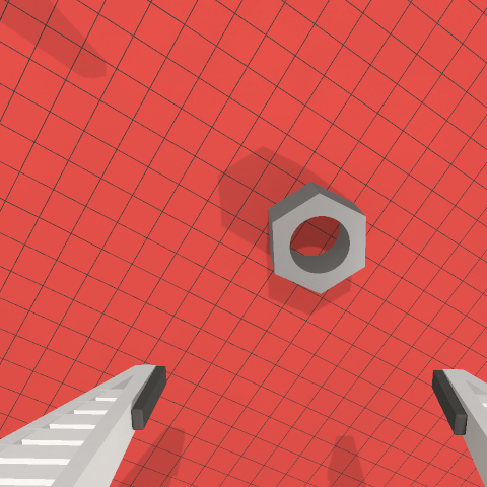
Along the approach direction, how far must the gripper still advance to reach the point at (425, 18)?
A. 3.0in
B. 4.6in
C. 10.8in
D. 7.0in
A. 3.0in

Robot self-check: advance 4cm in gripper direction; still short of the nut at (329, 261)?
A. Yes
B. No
A. Yes

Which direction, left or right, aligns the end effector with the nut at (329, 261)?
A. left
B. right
B. right

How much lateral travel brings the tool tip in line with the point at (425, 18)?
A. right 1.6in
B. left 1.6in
A. right 1.6in

